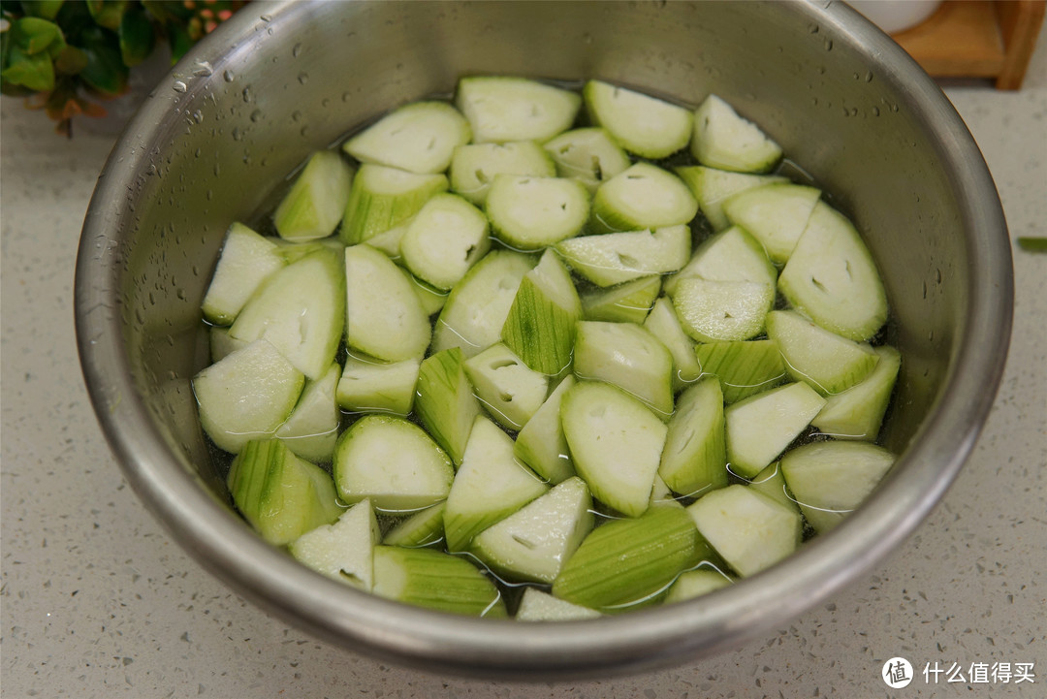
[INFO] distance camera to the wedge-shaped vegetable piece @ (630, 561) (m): 0.34
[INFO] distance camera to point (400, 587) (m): 0.34
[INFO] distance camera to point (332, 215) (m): 0.43
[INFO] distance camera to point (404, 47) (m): 0.45
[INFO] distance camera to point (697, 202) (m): 0.43
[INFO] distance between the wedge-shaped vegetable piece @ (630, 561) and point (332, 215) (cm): 17
